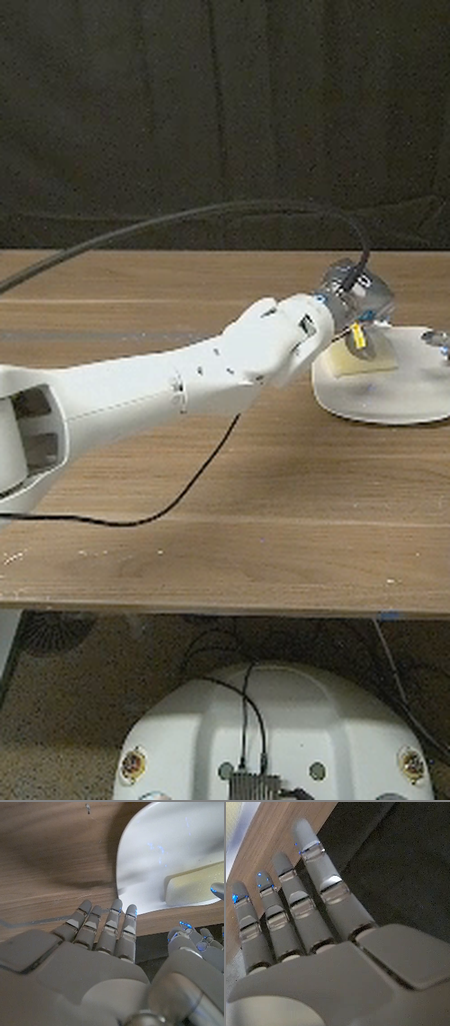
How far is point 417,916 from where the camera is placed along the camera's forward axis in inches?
17.44

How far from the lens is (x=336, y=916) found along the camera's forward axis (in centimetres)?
10.2

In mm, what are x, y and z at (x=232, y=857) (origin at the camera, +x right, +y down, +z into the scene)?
(-120, -62, 210)

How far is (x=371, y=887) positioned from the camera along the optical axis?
0.45 metres

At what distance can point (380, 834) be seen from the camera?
0.41m

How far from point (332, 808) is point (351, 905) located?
35.7 cm

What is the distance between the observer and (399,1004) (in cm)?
5.9

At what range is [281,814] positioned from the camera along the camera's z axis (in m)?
0.27

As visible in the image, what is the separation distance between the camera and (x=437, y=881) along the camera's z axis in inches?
16.16

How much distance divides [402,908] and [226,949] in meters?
0.46

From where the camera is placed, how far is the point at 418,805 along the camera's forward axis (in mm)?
376

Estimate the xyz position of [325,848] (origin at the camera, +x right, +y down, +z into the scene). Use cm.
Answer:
(-2.9, -13.0, 45.0)

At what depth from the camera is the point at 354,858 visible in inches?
17.30

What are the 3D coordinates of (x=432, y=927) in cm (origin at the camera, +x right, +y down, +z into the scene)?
(15.4, 2.2, 44.1)

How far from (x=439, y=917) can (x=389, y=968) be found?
39.3cm

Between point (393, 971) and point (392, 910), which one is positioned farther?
point (392, 910)

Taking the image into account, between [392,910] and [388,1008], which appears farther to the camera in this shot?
[392,910]

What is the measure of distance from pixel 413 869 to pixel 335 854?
140mm

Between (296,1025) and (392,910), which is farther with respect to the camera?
(392,910)

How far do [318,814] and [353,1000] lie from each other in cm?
36.4

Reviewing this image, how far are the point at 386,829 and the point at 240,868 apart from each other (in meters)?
0.26
